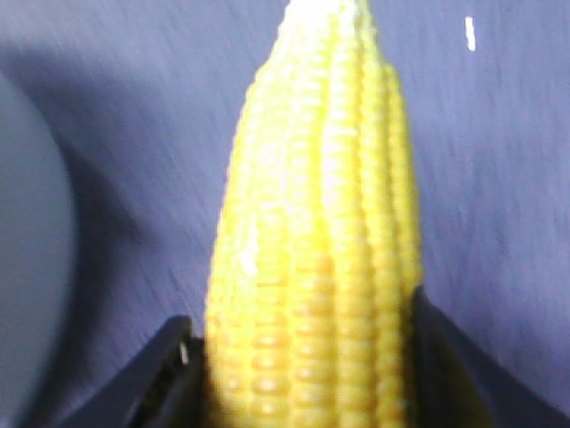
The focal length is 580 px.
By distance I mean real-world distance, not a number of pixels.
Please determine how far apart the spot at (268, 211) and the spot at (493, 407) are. Around 1.9 inches, point to point.
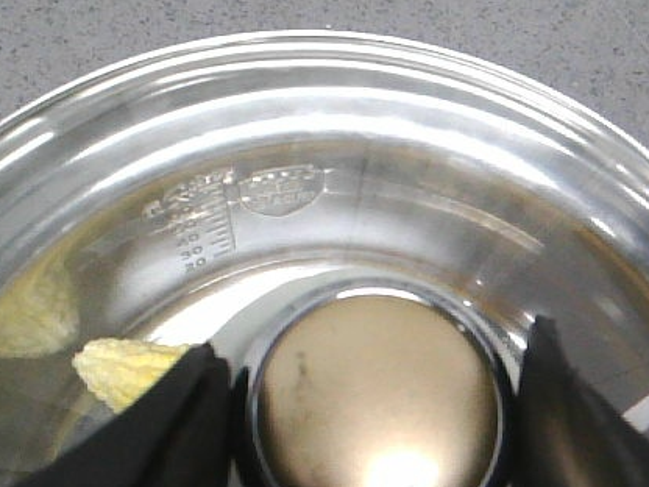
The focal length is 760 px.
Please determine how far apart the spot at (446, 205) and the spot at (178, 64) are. Around 3.6 inches, point to point.
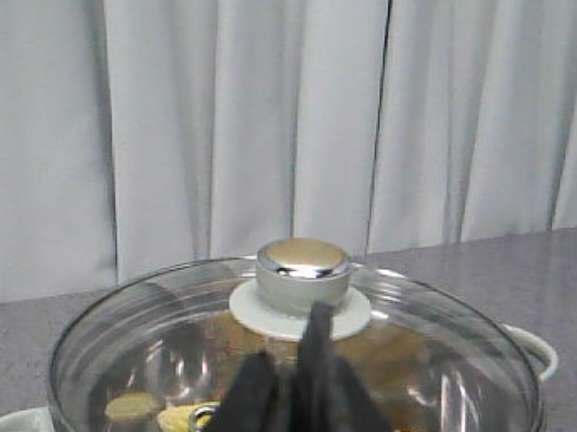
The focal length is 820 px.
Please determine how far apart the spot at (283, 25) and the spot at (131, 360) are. Around 18.5 inches, point to point.
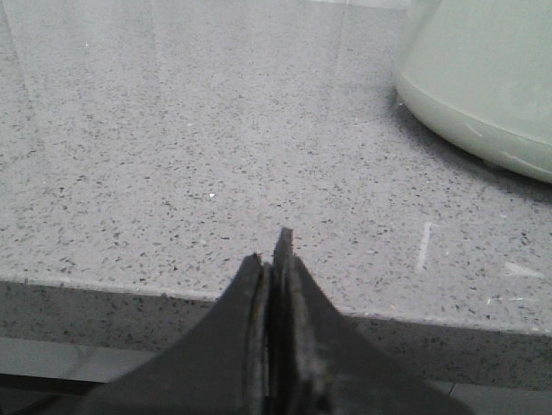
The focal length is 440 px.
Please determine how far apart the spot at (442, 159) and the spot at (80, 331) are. Around 9.1 inches, point to point.
